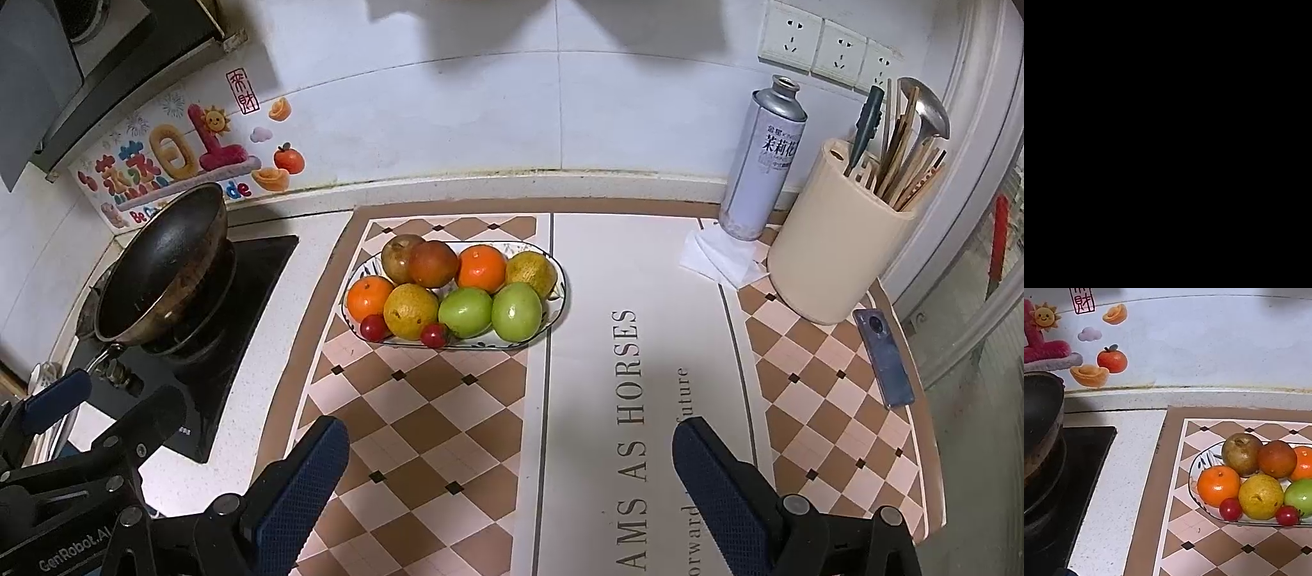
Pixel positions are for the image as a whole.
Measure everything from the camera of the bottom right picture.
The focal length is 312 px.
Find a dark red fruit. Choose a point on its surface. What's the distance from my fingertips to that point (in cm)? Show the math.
Where the fingertips would meet: at (1205, 560), depth ≈ 13.1 cm
Dark red fruit: at (1277, 461), depth ≈ 41.6 cm
Forward = object depth − fingertip depth = 41.6 − 13.1 = 28.5 cm
Right of the fingertips ≈ 9.8 cm
Down from the fingertips ≈ -6.0 cm
Distance = √(forward² + right² + down²) = √(28.5² + 9.8² + (-6.0)²) = 30.7 cm
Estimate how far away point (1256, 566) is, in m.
0.41
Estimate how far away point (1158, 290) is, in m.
0.44
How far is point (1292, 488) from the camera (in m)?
0.42
